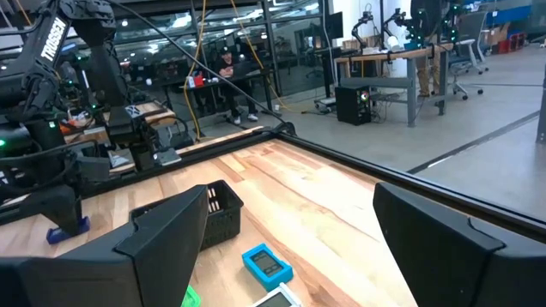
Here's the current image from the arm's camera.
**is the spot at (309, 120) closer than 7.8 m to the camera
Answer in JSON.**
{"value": true}

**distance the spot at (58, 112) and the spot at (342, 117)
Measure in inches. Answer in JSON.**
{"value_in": 138.4}

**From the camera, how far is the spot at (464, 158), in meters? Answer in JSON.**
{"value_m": 2.365}

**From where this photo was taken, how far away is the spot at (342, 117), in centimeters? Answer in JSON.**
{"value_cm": 371.1}

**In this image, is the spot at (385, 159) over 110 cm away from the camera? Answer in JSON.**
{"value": true}

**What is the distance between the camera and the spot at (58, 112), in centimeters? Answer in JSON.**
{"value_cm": 46.1}

